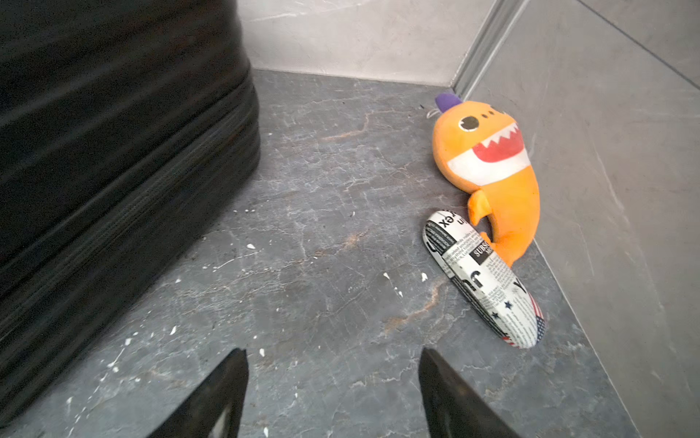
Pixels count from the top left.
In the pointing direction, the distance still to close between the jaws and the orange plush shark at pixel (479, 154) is 25.2 centimeters.
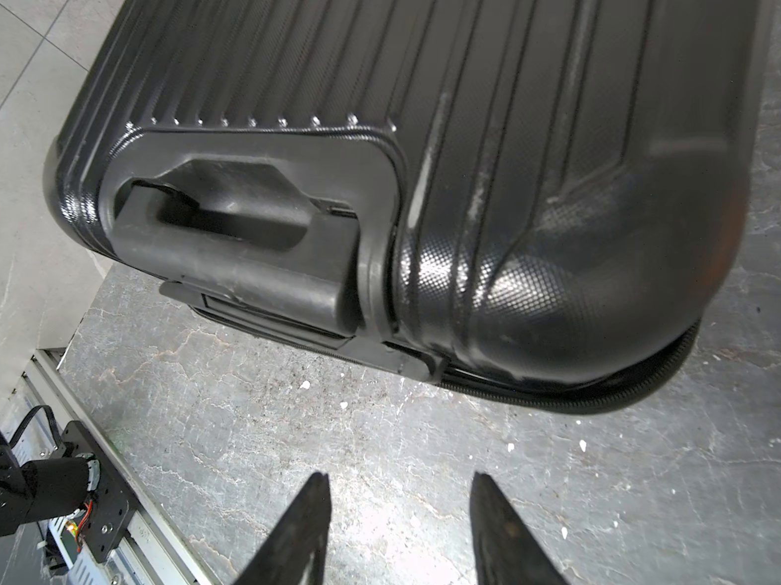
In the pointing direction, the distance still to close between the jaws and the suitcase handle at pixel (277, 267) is 6.7 centimeters.
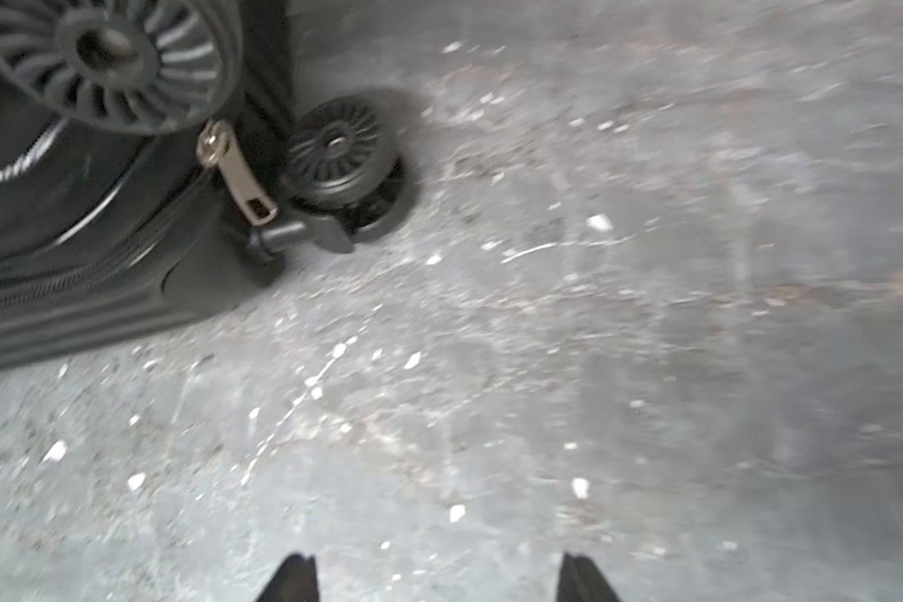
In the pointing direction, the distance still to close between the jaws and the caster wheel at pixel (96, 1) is 7.8 centimeters.
